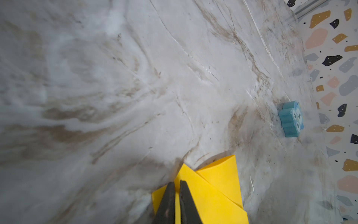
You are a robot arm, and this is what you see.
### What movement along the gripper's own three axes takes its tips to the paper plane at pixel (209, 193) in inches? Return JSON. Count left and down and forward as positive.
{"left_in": -1.2, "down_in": 0.8, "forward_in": 0.4}

